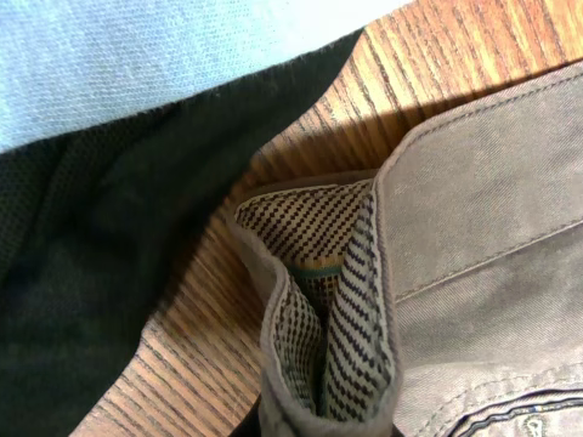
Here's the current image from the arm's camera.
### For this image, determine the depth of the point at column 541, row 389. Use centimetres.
~12.7 cm

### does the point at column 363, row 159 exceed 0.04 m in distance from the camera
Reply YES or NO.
YES

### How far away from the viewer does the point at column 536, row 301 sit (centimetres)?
~11.4 cm

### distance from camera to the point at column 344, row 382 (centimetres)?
~6.9 cm

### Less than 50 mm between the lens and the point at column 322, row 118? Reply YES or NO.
NO

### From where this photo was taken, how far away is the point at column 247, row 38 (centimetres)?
~6.5 cm

